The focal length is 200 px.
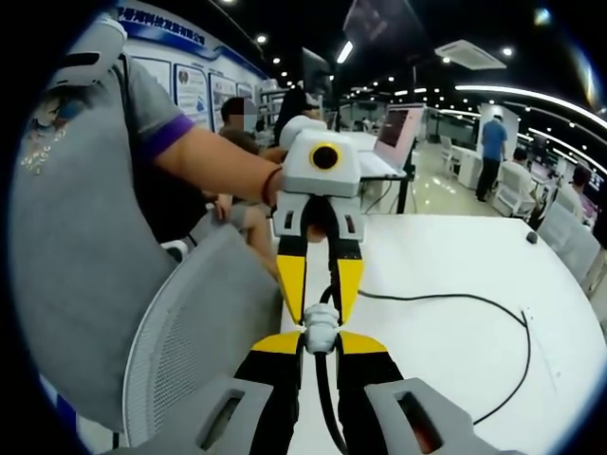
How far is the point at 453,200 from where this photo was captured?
8.502ft

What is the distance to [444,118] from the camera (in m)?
3.990

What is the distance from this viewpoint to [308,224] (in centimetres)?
21.1

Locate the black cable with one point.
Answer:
[420,298]

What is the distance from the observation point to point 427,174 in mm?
3618

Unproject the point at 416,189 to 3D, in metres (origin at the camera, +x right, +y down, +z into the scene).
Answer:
(1.721, -0.784, 2.953)

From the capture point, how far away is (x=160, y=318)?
17.6 cm

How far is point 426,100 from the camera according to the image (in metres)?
4.125

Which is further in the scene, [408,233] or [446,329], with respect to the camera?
[408,233]

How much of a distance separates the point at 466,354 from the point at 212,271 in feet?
1.513

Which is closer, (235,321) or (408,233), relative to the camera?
(235,321)

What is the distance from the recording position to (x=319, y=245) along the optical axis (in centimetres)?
52.6

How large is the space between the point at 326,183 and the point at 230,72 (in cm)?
315.9

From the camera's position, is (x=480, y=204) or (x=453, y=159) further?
(x=453, y=159)

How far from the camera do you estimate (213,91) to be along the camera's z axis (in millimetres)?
1734

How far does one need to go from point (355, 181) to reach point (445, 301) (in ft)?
1.124

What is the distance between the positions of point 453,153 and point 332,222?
15.064 feet

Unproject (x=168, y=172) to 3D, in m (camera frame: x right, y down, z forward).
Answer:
(-0.261, -0.116, 0.281)
